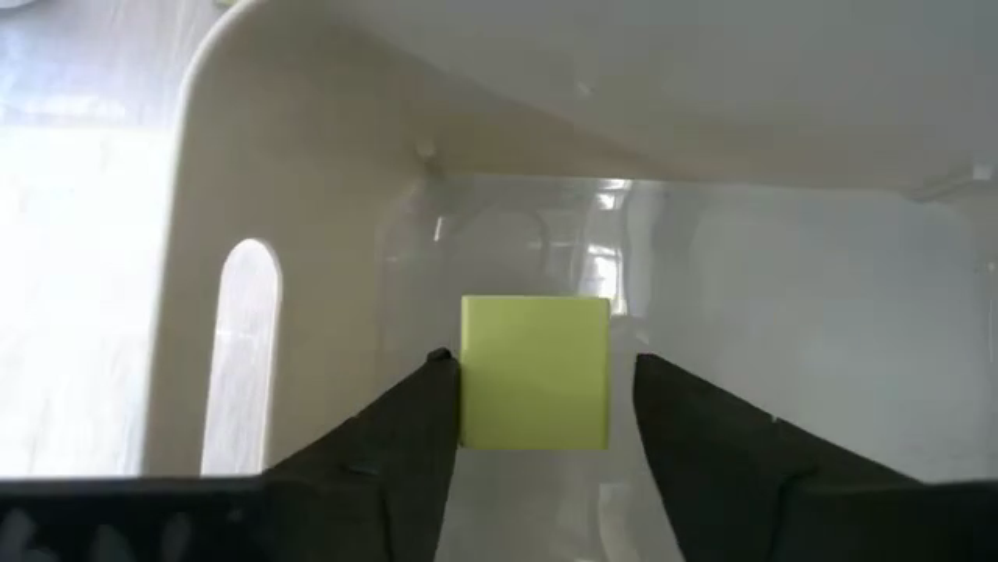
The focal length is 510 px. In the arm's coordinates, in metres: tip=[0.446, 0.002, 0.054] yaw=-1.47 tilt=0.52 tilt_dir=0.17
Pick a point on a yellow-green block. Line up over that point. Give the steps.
Yellow-green block: pixel (535, 372)
Where the gripper would land: (550, 373)
Gap right in the image: about -0.003 m
Gap up in the image: about 0.000 m
Image right, in the arm's axes = (cos(yaw), sin(yaw)) = (cos(-1.47), sin(-1.47)) = (0.101, -0.995)
Image up, in the arm's axes = (-sin(yaw), cos(yaw)) = (0.995, 0.101)
Move = gap right * image right + gap up * image up = -0.003 * (0.101, -0.995) + 0.000 * (0.995, 0.101) = (0.000, 0.003) m
Target = tip + move = (0.446, 0.002) + (0.000, 0.003) = (0.446, 0.005) m
Distance to move = sqrt(0.000^2 + 0.003^2) = 0.003 m
Already lined up (within 0.02 m)? 0.003 < 0.02, so yes
